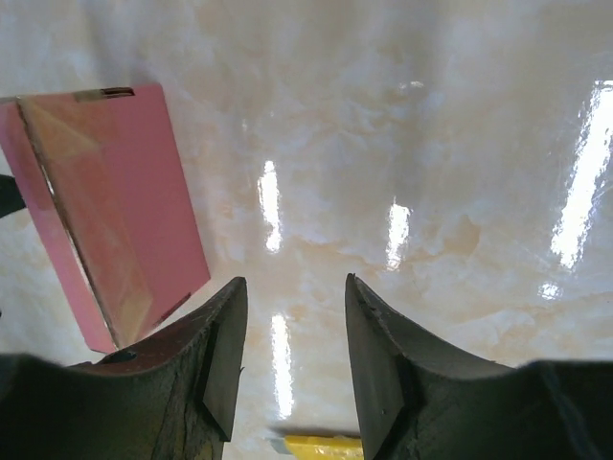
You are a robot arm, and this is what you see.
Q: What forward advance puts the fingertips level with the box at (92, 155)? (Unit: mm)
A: around 60mm
